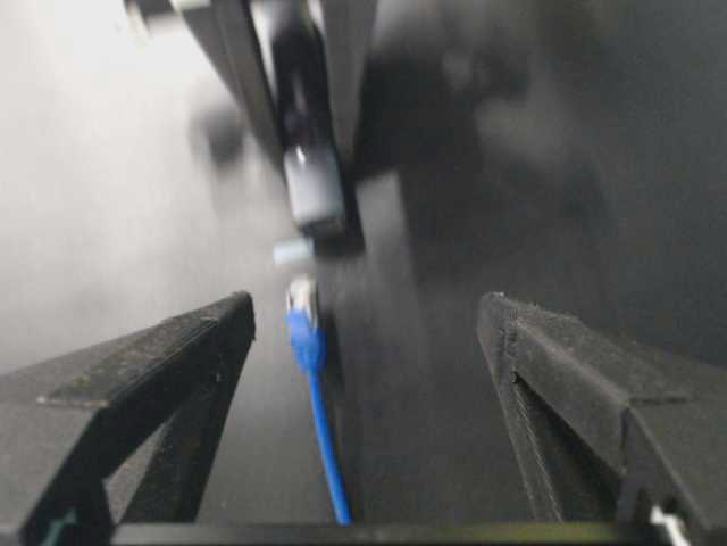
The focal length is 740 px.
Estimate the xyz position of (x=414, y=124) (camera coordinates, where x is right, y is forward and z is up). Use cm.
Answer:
(2.4, 32.3, 7.0)

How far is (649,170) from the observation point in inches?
11.68

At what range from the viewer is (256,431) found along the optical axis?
0.281 m

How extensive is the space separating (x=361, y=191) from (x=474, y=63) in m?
0.080

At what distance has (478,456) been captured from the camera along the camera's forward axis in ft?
0.866

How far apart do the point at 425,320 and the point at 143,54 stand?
19.7cm

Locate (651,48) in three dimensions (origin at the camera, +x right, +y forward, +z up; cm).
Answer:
(12.7, 32.0, 10.2)

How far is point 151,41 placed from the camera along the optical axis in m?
0.364

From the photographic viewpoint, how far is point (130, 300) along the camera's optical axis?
1.013 feet

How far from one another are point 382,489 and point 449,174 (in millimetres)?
131

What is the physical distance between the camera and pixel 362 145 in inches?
12.68

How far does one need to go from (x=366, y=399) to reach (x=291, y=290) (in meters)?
0.054

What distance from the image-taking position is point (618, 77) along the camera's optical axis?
316 mm

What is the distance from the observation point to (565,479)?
125 millimetres

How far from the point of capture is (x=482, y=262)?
0.292 metres

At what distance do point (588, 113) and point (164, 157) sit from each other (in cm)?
18.8

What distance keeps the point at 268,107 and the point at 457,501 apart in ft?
0.513

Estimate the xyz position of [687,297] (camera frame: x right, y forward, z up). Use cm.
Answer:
(12.2, 27.4, -0.5)
